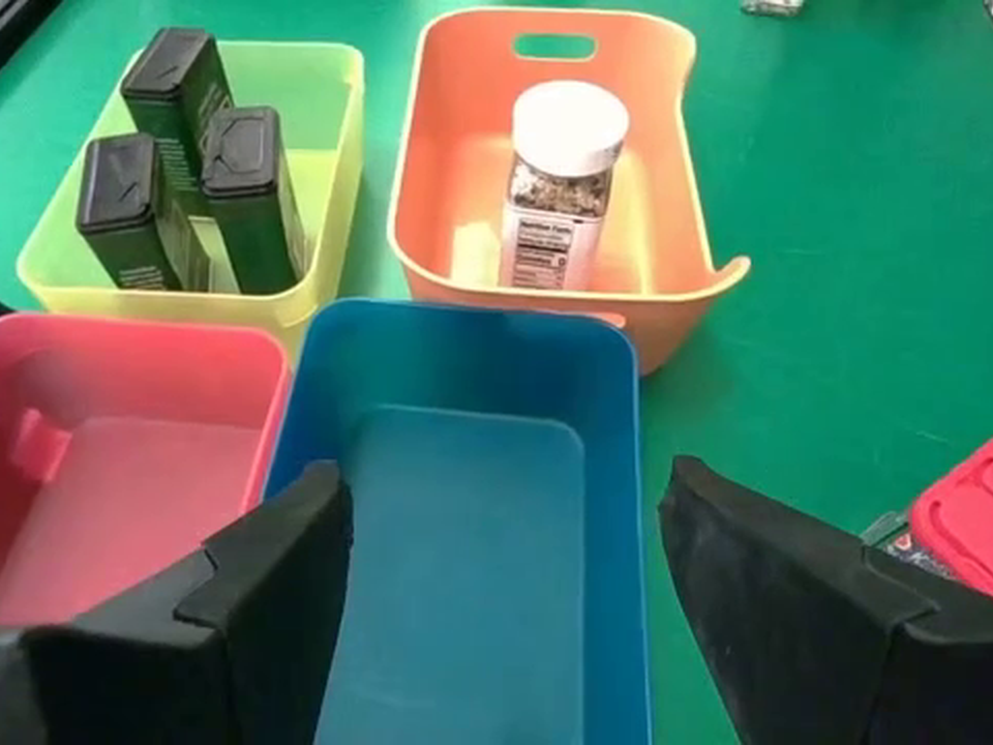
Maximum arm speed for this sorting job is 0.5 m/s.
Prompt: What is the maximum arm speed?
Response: The maximum arm speed is 0.5 m/s.

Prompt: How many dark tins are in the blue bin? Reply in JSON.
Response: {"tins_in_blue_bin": 0, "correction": "The blue bin is empty; the three dark tins are in the yellow-green bin."}

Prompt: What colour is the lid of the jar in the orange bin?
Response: White

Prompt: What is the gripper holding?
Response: Nothing

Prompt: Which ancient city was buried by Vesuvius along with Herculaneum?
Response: Pompeii was buried by the eruption of Vesuvius in 79 AD.

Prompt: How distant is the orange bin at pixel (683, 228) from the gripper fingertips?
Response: Estimated at 255 millimeters.

